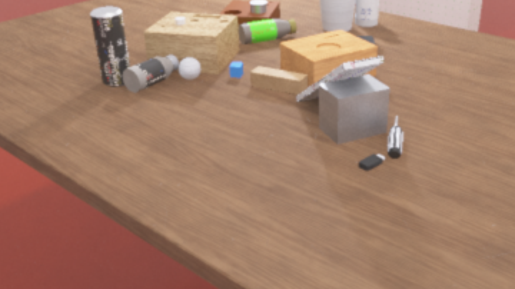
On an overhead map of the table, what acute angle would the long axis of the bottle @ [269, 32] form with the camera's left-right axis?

approx. 21°

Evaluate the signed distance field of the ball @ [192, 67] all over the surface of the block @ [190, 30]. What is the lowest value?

approx. 1.1 cm

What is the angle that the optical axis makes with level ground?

approx. 29°

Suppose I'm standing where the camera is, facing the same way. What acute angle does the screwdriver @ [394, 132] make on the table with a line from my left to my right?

approx. 77°

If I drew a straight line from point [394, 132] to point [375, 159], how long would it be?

approx. 7.2 cm

